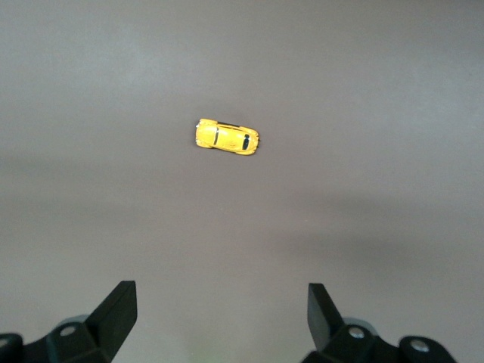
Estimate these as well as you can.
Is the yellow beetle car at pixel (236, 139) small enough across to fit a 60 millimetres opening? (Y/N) Y.
